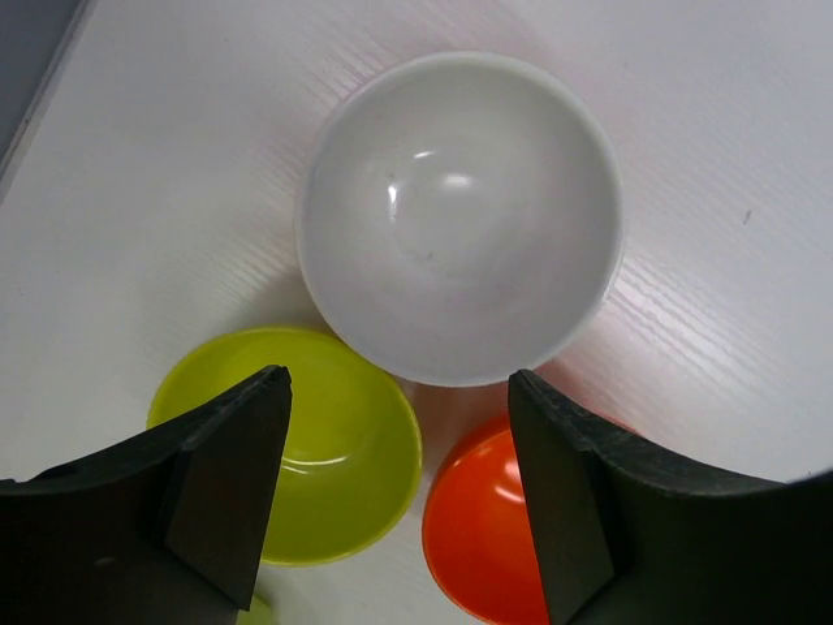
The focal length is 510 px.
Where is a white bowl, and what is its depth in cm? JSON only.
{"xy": [458, 215], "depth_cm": 22.2}
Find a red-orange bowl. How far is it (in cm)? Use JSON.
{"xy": [488, 534], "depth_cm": 25.4}
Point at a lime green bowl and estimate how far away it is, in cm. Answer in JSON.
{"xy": [314, 444], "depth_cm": 25.7}
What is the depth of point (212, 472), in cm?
9.3
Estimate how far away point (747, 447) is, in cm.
26.7
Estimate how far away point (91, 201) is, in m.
0.224
